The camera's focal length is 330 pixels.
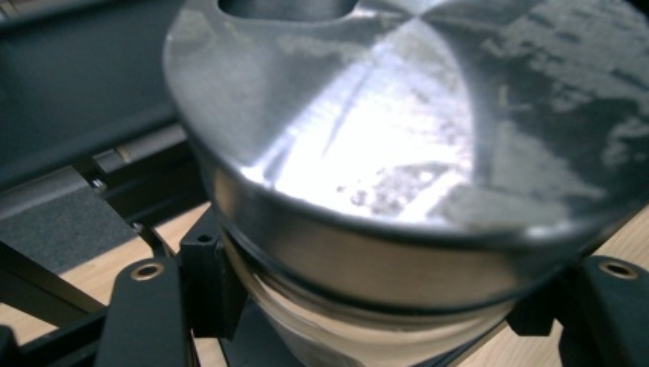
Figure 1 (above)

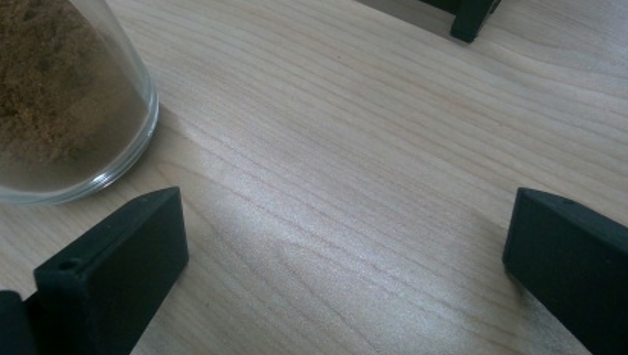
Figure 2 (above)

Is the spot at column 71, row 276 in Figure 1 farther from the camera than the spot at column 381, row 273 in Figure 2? yes
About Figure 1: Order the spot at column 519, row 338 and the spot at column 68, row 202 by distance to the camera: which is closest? the spot at column 519, row 338
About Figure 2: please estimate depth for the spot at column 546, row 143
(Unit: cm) approx. 13.9 cm
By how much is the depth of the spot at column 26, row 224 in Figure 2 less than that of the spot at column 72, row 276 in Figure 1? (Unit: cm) 27.2 cm
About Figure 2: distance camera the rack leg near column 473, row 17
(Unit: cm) approx. 14.9 cm
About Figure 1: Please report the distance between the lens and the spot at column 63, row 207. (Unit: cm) approx. 138.7 cm
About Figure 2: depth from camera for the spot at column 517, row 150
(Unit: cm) approx. 13.8 cm
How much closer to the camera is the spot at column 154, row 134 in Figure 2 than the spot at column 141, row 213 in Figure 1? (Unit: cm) 8.3 cm
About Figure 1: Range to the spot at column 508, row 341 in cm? approx. 32.8 cm
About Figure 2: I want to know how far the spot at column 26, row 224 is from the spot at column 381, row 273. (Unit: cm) approx. 13.2 cm
